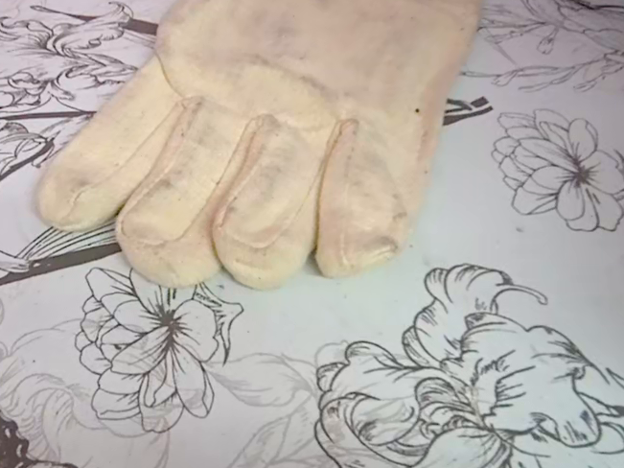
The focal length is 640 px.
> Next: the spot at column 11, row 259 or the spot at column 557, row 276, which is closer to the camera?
the spot at column 11, row 259
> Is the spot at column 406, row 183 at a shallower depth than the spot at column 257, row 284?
no
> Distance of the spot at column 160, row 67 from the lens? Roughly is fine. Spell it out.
two hundred eighty-nine millimetres
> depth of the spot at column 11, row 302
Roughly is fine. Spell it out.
two hundred seven millimetres
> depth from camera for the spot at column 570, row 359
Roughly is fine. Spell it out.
two hundred thirty-three millimetres
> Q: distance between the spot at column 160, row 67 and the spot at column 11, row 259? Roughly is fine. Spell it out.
one hundred thirteen millimetres
